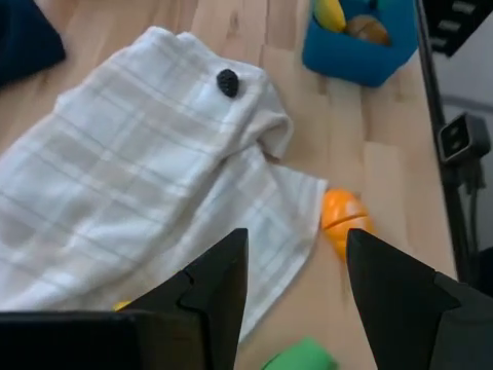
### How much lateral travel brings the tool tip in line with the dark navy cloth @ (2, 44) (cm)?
Left by 27.3 centimeters.

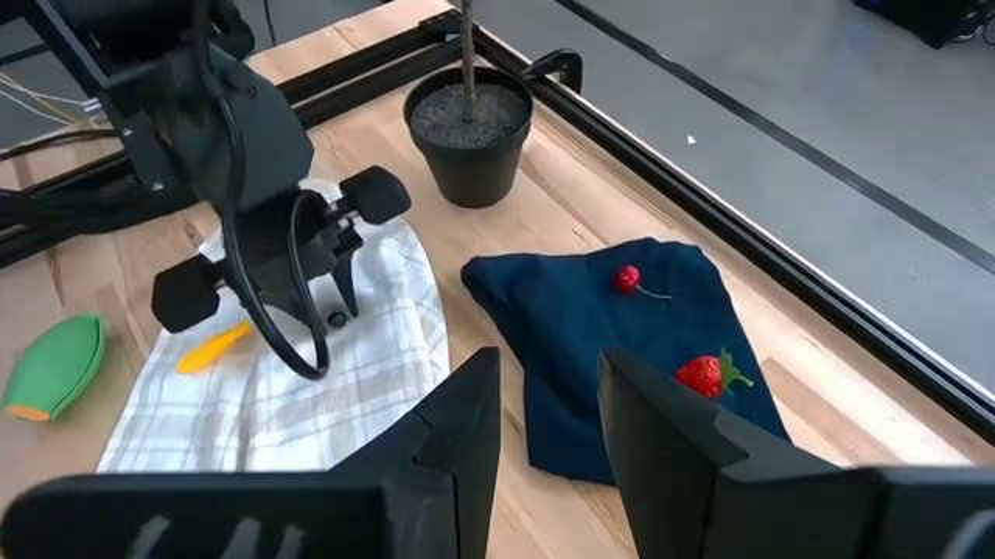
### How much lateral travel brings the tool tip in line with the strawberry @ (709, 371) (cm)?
Right by 14.6 centimeters.

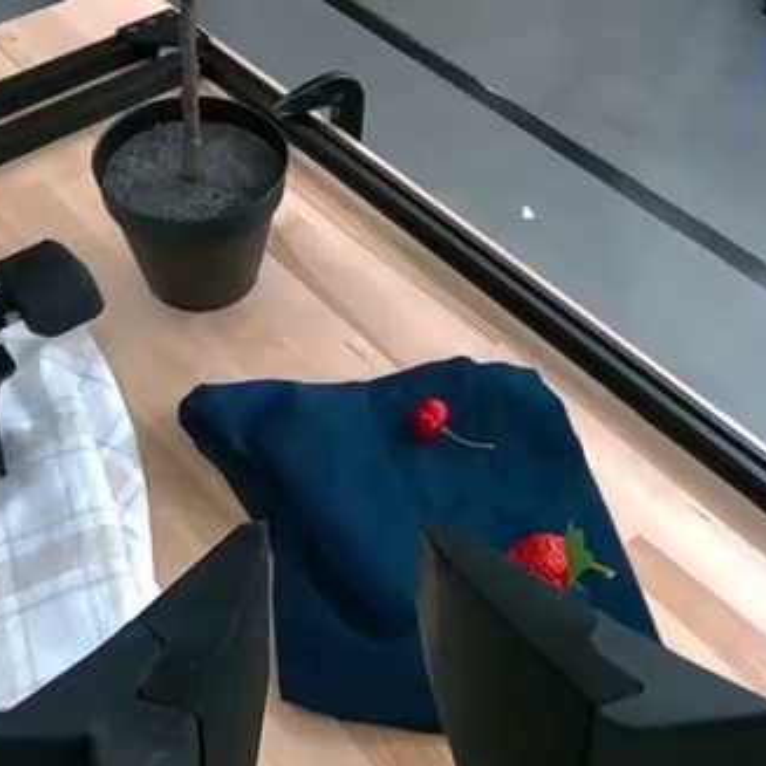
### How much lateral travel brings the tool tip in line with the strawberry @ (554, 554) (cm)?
Right by 13.1 centimeters.

